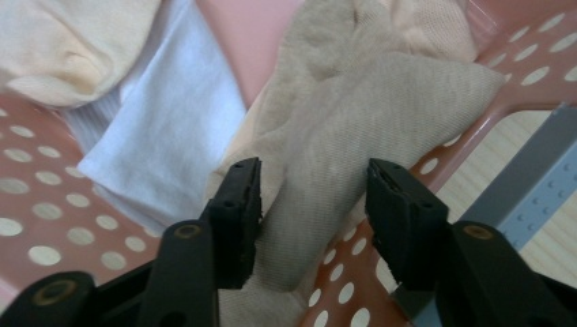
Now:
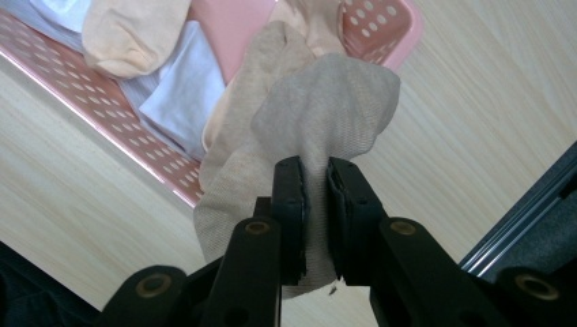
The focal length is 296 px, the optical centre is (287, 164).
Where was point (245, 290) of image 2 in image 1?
on the gripper
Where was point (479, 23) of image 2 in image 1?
out of view
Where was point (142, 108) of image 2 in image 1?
[81, 167]
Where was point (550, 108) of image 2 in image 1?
out of view
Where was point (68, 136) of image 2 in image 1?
out of view
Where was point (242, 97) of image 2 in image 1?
[278, 129]
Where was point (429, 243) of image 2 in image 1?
on the gripper
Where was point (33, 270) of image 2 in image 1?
out of view
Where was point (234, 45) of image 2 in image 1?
[260, 35]
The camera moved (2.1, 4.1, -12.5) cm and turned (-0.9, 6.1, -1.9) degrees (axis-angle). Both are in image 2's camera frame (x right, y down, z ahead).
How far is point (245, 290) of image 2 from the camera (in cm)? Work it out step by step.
Match in image 1: it moves with the camera, so can't triangulate
Depth ≈ 5.4 cm
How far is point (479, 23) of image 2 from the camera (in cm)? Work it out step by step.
Match in image 1: out of view, so can't triangulate
Depth ≈ 29.8 cm
